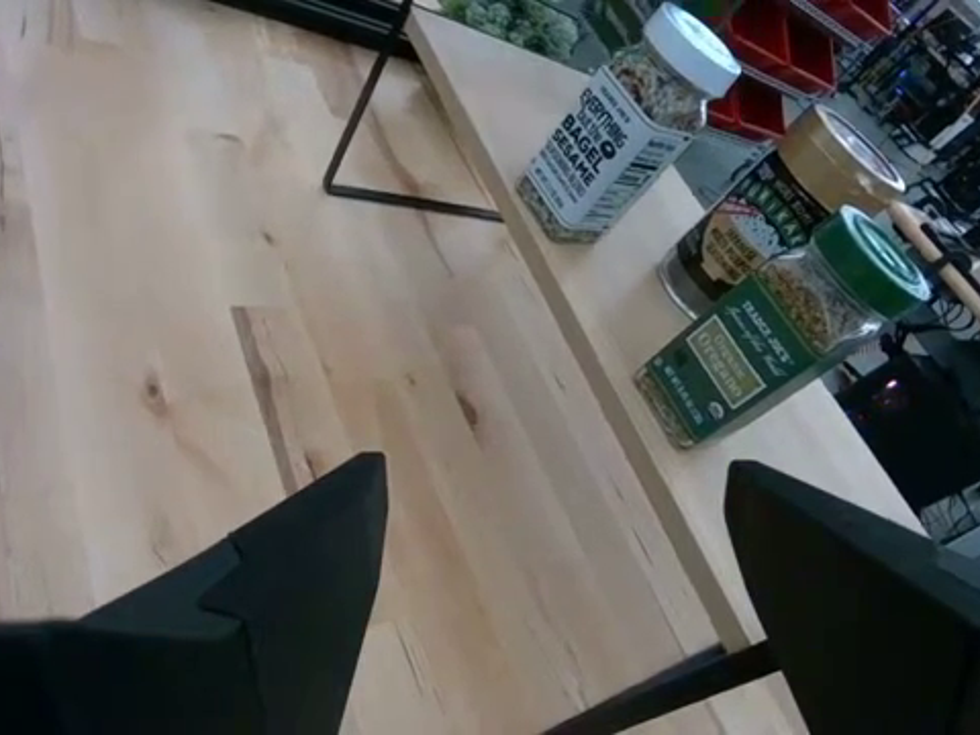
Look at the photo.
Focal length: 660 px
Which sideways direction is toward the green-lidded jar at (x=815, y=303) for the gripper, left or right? right
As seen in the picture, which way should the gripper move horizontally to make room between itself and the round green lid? left
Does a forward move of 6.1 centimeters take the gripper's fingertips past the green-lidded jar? no
